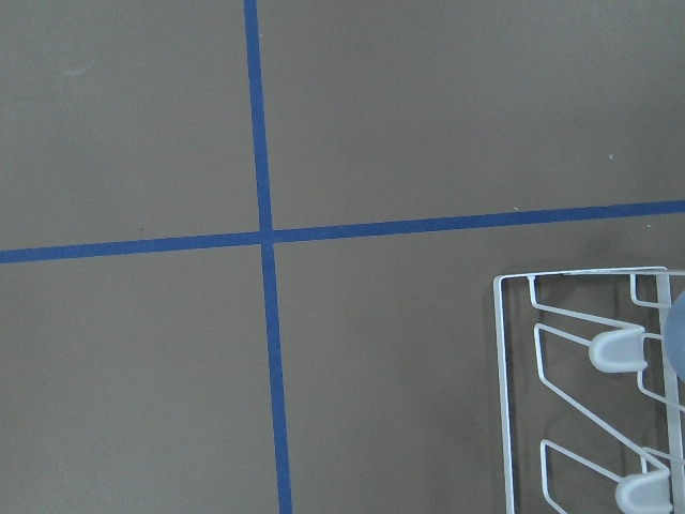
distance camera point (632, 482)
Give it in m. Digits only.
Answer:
0.232
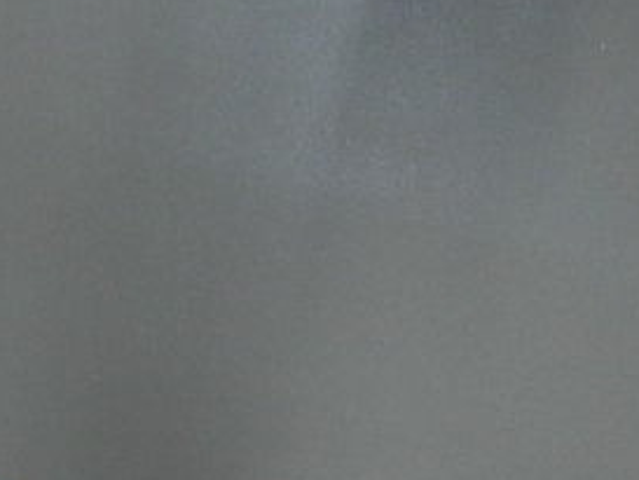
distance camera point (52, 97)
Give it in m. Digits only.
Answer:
0.440
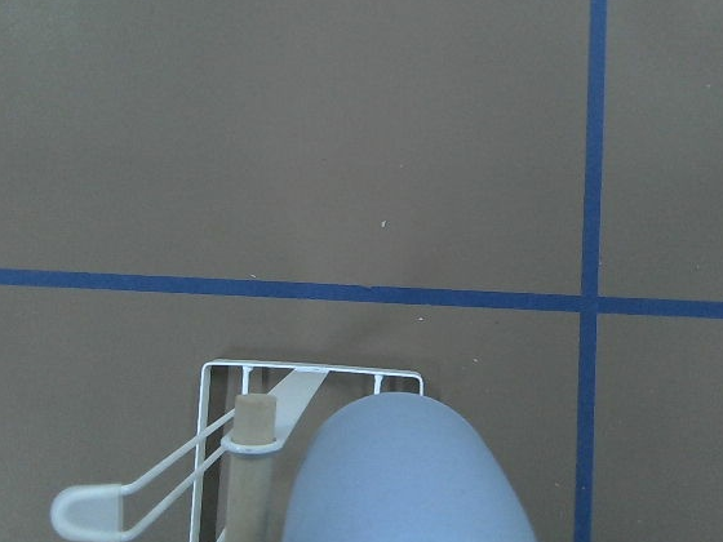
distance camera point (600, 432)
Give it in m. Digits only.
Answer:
0.356
